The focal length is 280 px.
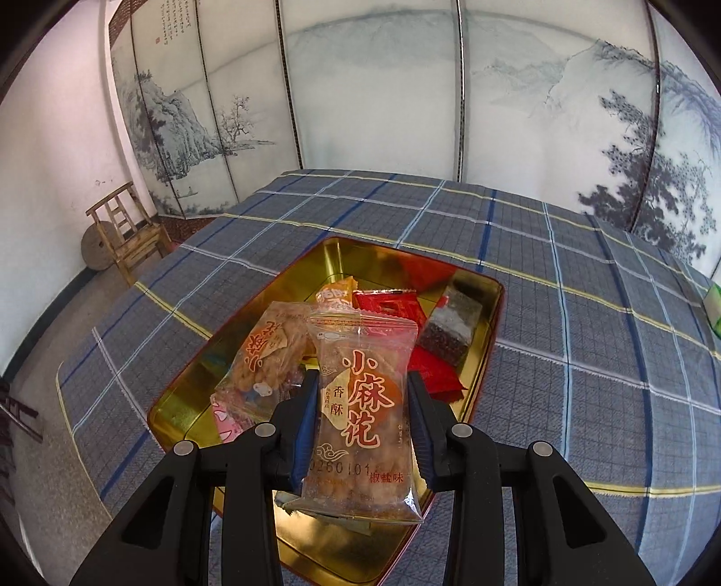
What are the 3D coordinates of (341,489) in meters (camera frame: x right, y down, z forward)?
(-0.007, 0.067, 0.085)

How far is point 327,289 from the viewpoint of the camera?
229mm

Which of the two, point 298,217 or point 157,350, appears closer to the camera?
point 157,350

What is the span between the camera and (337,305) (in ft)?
0.702

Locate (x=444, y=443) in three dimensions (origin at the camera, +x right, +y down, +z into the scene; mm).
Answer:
(25, 41, 73)

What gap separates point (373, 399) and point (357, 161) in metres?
0.766

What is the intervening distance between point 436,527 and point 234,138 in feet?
4.100

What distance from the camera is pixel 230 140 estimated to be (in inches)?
35.70

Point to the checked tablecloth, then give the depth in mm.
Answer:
(563, 383), 182 mm

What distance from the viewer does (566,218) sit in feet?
1.267

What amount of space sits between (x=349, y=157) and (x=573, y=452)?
81.9cm

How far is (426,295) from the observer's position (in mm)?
259

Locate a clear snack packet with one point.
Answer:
(361, 406)

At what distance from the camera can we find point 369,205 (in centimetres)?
43.2

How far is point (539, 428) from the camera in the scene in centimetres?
16.1

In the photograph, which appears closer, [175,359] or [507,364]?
[507,364]

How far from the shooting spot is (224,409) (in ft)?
0.524

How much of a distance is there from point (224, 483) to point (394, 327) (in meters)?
0.102

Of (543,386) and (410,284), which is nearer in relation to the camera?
(543,386)
